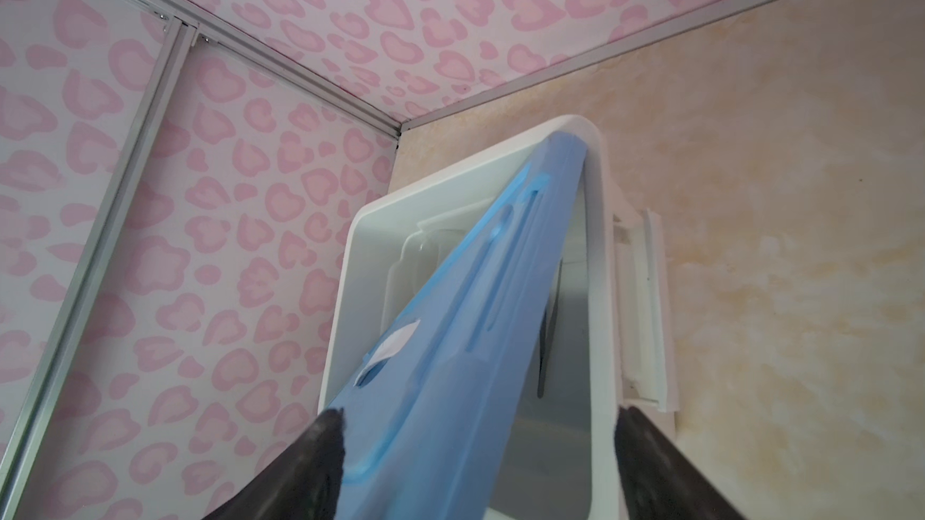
* **fingertips to the white bin at (597, 291):** 0.117 m
* **fingertips → the blue lid at (468, 346):** 0.040 m
